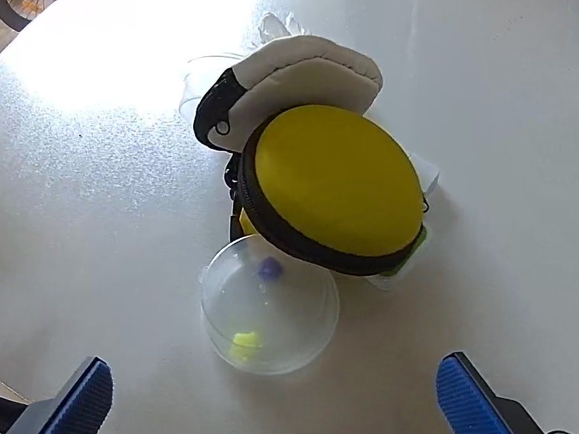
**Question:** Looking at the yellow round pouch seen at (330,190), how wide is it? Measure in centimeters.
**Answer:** 7.4cm

